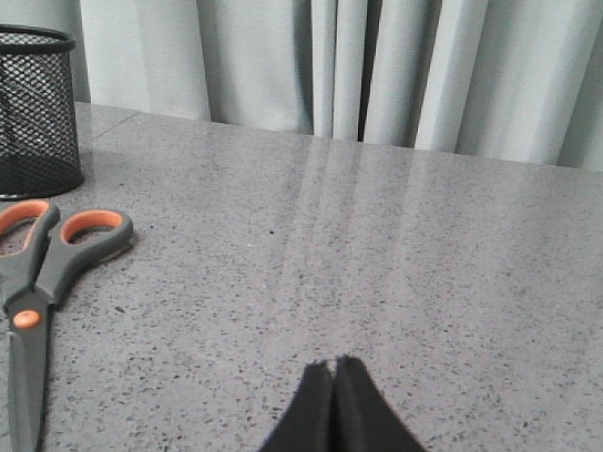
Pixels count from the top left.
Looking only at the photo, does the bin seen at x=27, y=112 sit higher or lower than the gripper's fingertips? Higher.
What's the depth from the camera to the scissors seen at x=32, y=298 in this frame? 250 mm.
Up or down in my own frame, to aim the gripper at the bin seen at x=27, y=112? Up.
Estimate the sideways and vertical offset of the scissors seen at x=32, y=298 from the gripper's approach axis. 137 mm to the left, then 36 mm down.
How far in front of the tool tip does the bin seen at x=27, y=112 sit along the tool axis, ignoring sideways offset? 264 mm.
